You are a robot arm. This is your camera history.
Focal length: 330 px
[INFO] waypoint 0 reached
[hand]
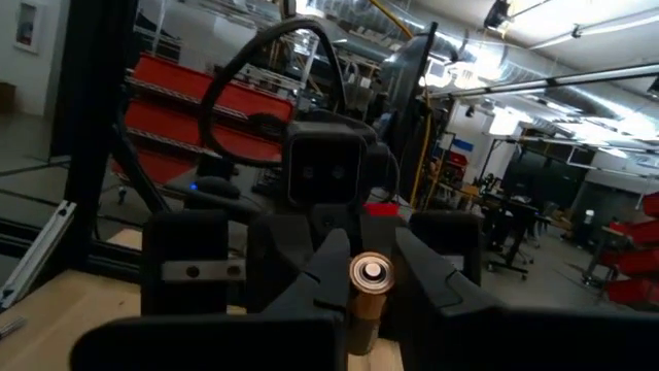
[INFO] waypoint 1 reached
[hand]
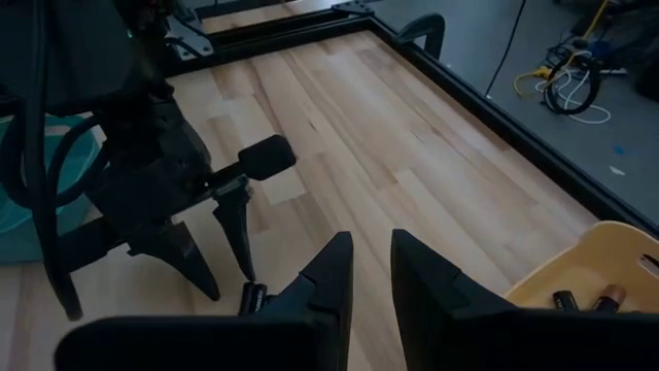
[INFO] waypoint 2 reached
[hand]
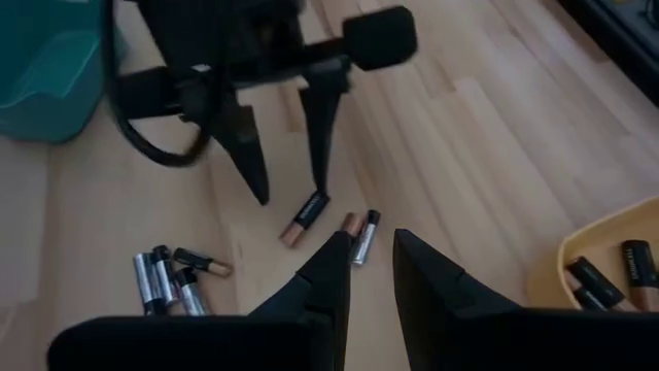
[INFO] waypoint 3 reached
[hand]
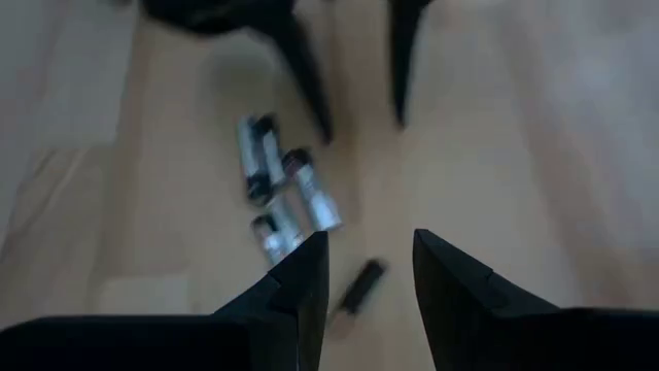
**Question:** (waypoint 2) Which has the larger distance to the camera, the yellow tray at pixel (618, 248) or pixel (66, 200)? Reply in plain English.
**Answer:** Pixel (66, 200), it's more distant.

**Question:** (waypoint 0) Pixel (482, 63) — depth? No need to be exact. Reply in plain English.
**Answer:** 15 ft or so.

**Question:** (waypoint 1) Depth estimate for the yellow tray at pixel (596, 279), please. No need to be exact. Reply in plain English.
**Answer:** The camera is 1 ft from the yellow tray at pixel (596, 279).

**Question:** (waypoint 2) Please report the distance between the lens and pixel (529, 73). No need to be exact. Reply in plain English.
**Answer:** It's about 1 ft away.

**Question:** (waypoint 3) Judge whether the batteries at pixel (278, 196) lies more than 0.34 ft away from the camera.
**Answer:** Yes.

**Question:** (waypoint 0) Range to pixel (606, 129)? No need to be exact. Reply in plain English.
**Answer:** I'd say 17 ft.

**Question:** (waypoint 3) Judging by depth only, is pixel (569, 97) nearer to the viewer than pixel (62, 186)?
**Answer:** No.

